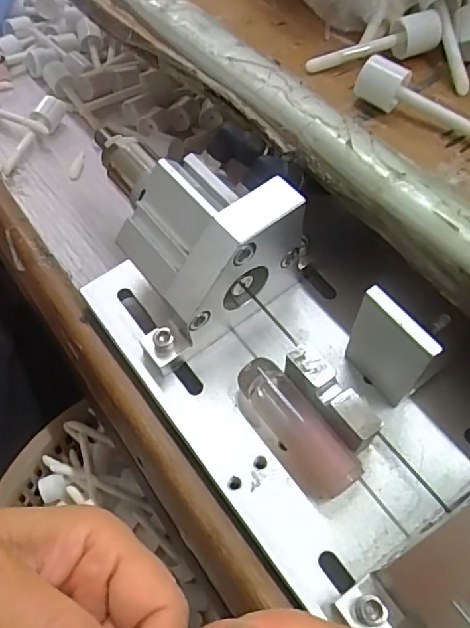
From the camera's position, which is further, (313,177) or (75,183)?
(75,183)

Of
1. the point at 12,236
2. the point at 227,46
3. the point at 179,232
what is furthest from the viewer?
the point at 12,236

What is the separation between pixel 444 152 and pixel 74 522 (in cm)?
23.1

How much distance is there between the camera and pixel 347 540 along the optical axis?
227mm

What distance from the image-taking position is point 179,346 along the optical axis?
259 mm

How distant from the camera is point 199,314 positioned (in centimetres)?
24.1

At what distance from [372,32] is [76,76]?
0.253 metres

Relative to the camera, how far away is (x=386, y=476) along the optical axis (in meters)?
0.239

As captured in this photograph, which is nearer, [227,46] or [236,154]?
[236,154]

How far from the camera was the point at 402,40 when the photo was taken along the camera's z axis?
29.6 centimetres

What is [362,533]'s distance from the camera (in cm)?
22.7

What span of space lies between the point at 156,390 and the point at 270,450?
6.5 cm

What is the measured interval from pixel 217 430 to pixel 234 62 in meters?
0.189

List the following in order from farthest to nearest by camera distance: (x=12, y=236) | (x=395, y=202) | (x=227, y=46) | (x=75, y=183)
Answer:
(x=75, y=183)
(x=12, y=236)
(x=227, y=46)
(x=395, y=202)

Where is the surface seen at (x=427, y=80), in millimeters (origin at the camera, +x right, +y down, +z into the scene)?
(105, -127, 290)

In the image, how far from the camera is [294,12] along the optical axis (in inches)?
13.05

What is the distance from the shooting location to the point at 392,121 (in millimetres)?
274

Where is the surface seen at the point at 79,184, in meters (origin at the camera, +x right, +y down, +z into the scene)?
(-0.114, -0.095, 0.382)

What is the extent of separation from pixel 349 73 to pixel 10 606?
0.289 metres

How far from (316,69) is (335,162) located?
0.278 feet

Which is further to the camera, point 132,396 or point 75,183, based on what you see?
point 75,183

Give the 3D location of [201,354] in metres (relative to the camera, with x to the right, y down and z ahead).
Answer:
(-0.017, 0.021, 0.272)

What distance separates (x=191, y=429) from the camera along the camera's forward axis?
0.829ft
